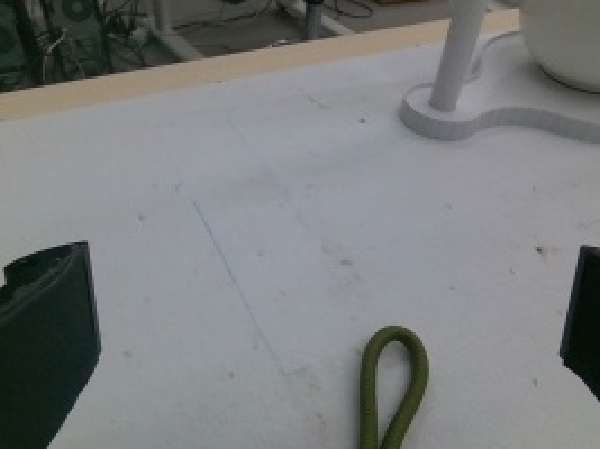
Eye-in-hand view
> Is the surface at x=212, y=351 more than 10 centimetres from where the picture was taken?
yes
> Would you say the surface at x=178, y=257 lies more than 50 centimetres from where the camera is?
no
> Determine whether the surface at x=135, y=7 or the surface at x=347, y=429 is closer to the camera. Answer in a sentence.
The surface at x=347, y=429 is the nearer one.
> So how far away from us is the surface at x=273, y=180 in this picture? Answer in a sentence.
The surface at x=273, y=180 sits about 31.4 centimetres away.
